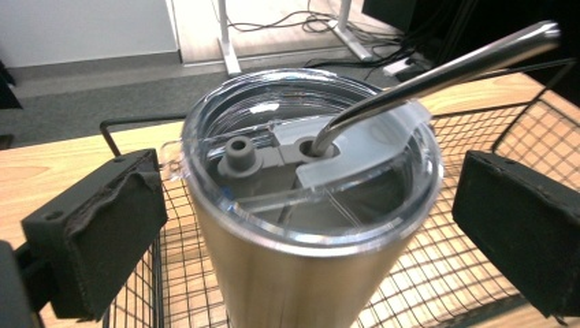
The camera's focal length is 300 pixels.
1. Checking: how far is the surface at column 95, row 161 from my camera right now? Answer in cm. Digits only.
30
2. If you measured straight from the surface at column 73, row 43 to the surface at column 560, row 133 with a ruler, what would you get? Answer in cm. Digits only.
178
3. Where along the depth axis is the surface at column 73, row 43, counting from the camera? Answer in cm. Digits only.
139
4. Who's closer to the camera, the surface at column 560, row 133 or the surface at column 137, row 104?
surface at column 560, row 133
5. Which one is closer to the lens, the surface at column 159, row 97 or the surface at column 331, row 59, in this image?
surface at column 159, row 97
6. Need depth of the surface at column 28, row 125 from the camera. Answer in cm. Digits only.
123
